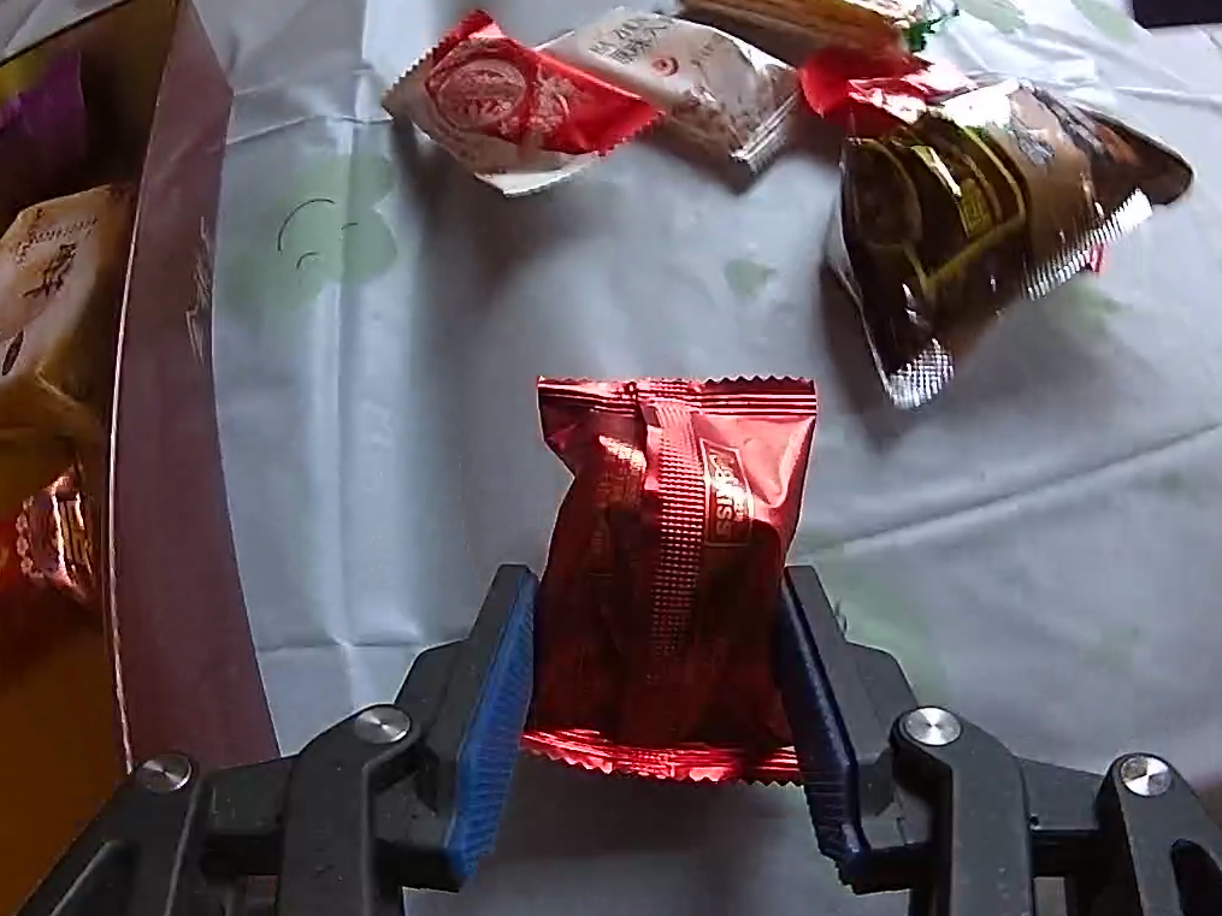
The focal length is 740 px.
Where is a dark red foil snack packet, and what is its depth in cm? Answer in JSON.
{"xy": [686, 479], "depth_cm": 11.7}
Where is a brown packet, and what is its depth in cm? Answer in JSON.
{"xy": [974, 207], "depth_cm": 16.2}
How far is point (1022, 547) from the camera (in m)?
0.15
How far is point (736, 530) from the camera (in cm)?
11.4
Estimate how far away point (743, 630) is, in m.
0.11
